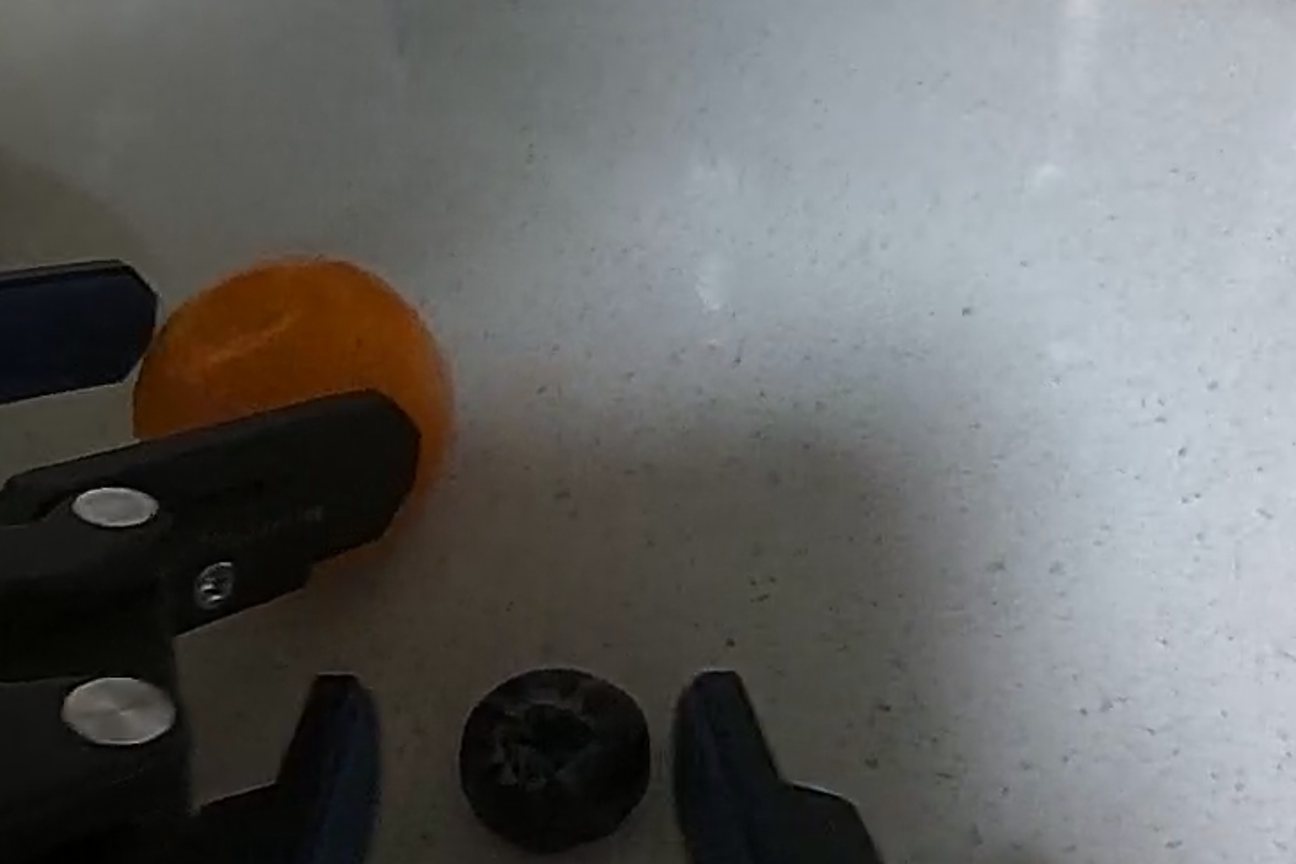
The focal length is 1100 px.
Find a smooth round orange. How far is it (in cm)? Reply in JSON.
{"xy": [265, 337], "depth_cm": 14.1}
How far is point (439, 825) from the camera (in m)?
0.128
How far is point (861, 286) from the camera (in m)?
0.175
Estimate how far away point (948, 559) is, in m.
0.139
